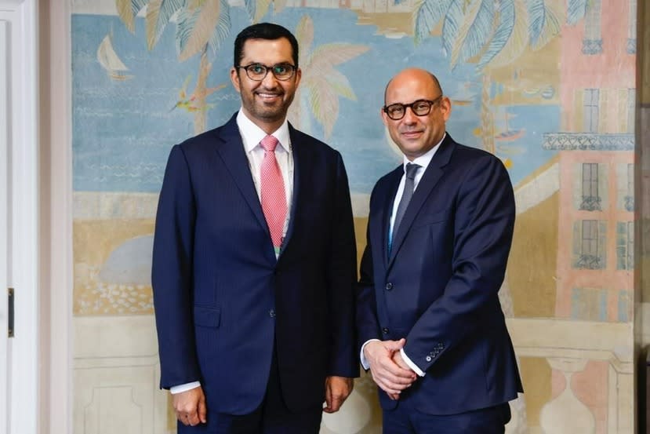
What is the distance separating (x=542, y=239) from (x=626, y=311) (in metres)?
0.42

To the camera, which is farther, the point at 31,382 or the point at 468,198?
the point at 31,382

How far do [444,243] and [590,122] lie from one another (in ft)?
3.60

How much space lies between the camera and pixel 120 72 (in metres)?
2.81

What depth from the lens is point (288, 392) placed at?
2125 mm

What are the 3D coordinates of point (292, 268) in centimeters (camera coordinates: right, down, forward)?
(-10, 15, 215)

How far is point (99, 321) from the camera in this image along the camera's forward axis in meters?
2.83

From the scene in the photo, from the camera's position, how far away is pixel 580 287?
113 inches

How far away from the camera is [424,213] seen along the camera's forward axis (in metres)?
2.14

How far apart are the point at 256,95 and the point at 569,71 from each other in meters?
1.37

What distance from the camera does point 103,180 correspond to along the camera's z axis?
281cm

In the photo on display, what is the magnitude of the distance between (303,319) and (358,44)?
1.23 meters

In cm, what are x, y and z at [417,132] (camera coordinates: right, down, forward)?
(28, -26, 219)

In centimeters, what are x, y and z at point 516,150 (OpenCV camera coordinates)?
(76, -26, 287)

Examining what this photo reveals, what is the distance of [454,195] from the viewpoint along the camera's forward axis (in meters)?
2.12

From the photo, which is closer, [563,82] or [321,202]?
[321,202]

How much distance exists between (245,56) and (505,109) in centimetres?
119

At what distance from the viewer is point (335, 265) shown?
230cm

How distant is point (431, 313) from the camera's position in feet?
6.68

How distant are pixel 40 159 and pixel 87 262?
1.41ft

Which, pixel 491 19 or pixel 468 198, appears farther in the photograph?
pixel 491 19
